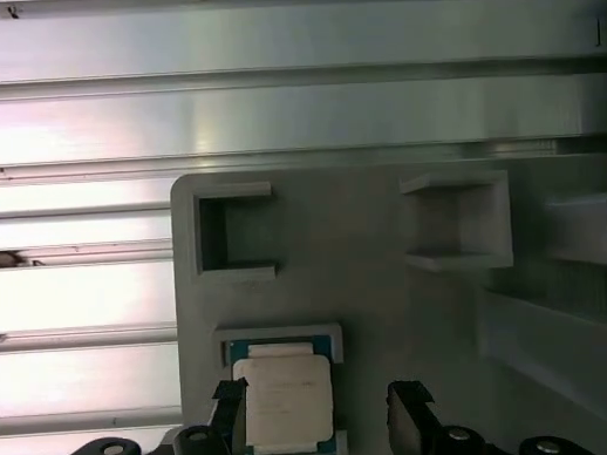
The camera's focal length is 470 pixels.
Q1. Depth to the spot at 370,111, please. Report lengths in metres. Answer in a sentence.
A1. It's about 0.225 meters away.

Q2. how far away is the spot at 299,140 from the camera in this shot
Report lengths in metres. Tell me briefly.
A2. About 0.224 meters.

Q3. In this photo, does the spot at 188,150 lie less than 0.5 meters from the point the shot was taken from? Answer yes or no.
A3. yes

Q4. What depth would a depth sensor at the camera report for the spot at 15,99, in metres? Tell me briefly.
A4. Approximately 0.218 meters.

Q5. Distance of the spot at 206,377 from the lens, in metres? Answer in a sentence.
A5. It's about 0.214 meters away.

